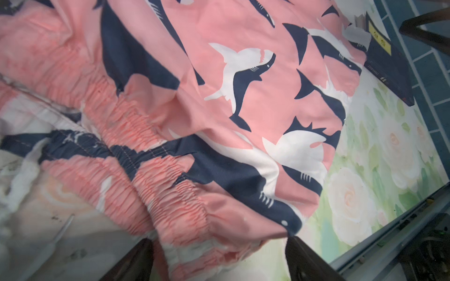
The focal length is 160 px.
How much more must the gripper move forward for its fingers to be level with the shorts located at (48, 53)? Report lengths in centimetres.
3 cm in the pointing direction.

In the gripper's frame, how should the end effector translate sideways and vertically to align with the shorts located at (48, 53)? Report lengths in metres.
It's 0.09 m to the left and 0.09 m up.

